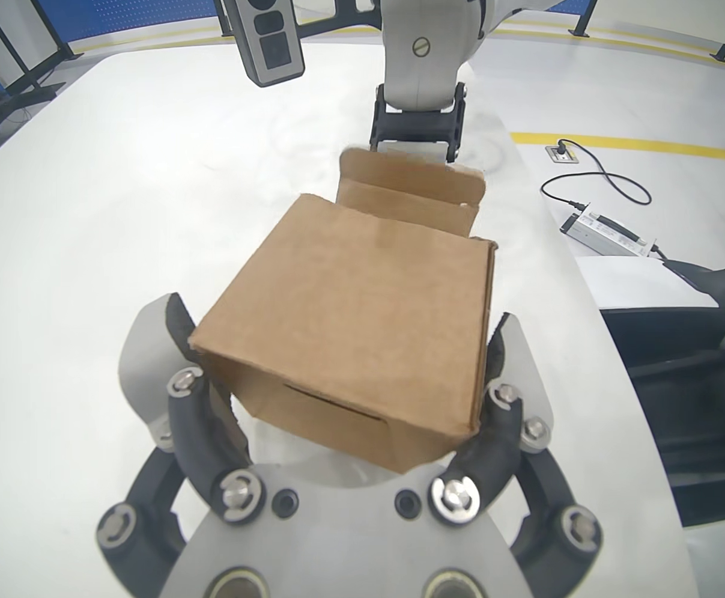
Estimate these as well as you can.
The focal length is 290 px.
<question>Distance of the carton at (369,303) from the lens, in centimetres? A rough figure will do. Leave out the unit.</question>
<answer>10</answer>
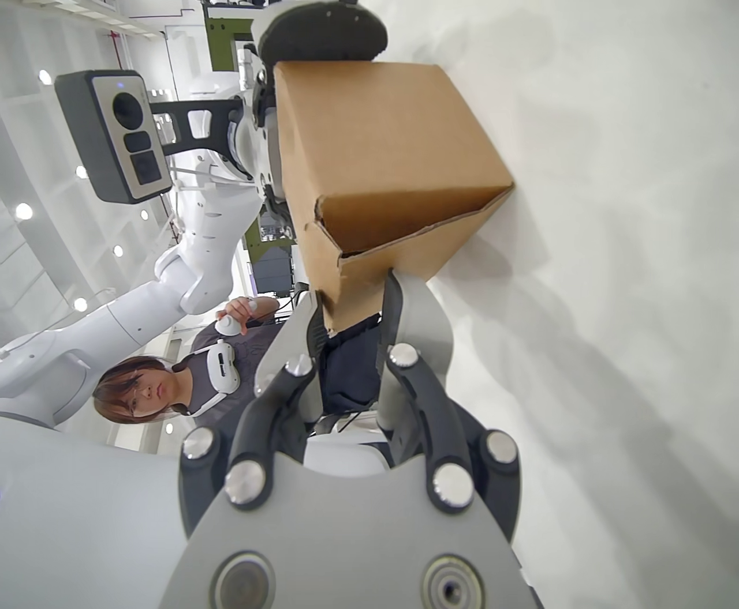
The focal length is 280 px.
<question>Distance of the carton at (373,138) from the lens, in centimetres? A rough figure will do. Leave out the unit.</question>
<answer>10</answer>
